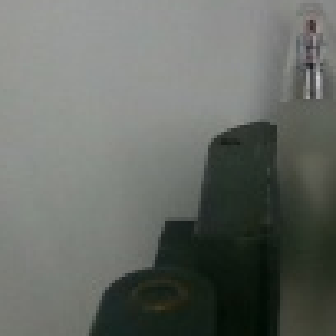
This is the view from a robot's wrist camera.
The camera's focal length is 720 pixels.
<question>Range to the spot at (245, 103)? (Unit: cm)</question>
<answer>11.2</answer>
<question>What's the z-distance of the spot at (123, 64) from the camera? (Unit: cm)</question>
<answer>11.3</answer>
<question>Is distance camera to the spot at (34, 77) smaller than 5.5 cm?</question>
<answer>No.</answer>
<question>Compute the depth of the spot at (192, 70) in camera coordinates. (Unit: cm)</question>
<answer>11.3</answer>
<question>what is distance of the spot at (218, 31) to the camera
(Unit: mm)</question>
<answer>113</answer>
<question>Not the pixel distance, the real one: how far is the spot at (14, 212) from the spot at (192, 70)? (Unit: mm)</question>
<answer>34</answer>
